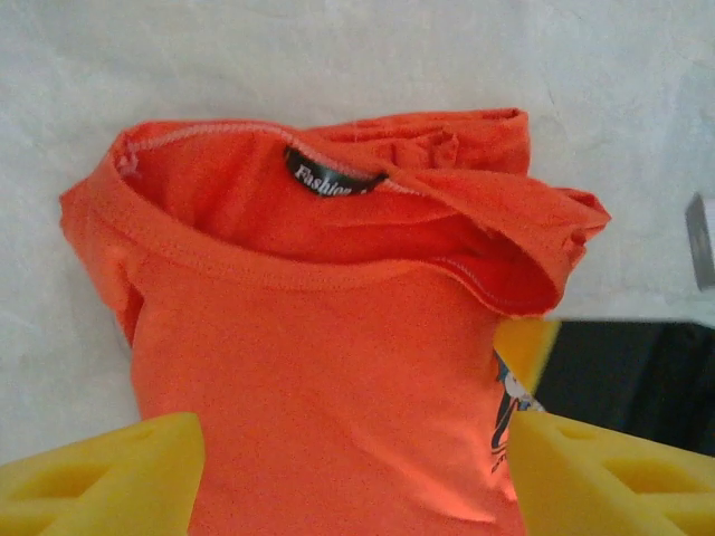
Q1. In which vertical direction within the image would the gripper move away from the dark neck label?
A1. Down.

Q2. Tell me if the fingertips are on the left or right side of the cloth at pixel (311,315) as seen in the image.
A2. Right.

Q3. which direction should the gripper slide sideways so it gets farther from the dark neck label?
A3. Right.

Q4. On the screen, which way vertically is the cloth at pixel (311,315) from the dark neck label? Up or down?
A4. Down.

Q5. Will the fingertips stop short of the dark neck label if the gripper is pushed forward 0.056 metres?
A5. Yes.

